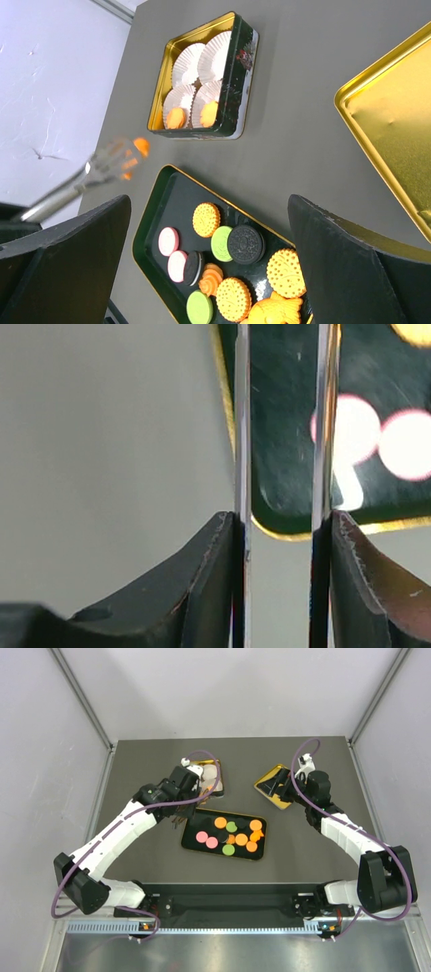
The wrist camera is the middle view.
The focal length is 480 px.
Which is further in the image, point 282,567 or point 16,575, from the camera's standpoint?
point 16,575

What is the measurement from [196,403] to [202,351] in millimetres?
35

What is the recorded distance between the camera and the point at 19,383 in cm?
35.7

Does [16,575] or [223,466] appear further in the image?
[16,575]

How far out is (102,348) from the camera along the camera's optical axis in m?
0.337

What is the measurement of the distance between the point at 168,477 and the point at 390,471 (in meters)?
0.158

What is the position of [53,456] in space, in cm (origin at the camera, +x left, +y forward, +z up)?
(11.7, 36.9, 2.2)

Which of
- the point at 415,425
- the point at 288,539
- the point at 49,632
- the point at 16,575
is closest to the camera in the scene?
the point at 49,632

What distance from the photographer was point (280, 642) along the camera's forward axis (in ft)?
1.247

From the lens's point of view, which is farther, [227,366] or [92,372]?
[92,372]

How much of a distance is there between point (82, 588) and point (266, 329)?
24.4 centimetres

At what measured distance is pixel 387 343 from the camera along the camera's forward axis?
0.969 feet

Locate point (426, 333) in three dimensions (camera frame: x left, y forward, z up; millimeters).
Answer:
(-130, 278, 94)

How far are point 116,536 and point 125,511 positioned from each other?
0.022m

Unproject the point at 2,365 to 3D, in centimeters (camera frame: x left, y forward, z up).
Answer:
(14.9, 35.5, 8.6)

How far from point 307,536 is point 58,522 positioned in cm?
18.9

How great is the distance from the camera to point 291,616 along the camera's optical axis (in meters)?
0.372

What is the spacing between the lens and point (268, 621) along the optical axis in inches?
14.82

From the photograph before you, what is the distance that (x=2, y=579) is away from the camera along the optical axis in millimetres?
409

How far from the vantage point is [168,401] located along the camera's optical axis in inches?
13.37

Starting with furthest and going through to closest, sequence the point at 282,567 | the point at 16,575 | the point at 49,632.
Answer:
1. the point at 16,575
2. the point at 282,567
3. the point at 49,632

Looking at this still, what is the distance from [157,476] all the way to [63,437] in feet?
0.240

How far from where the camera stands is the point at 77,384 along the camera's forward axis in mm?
349
